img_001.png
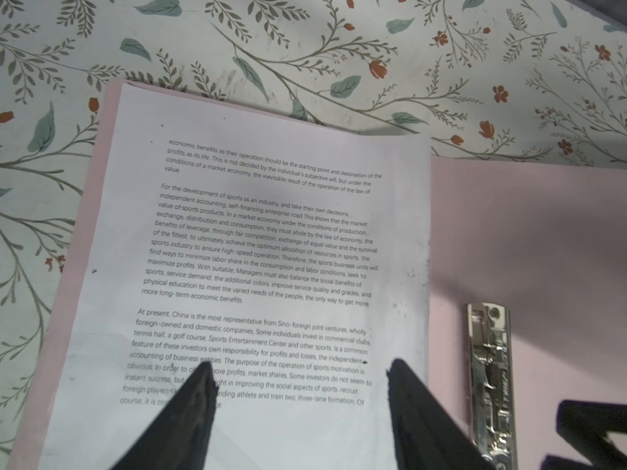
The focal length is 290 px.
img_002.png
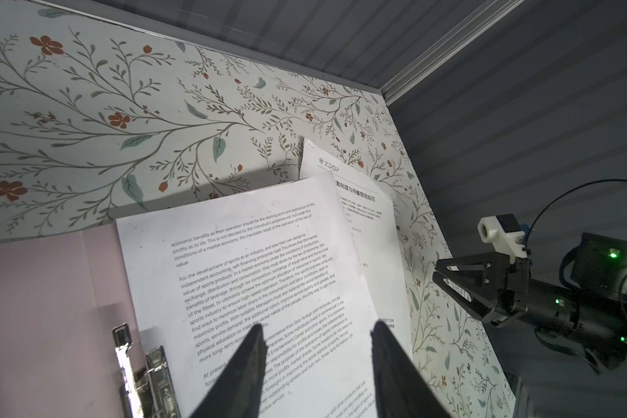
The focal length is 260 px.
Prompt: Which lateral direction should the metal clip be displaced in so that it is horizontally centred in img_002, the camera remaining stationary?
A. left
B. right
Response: B

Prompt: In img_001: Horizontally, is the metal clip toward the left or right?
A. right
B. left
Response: A

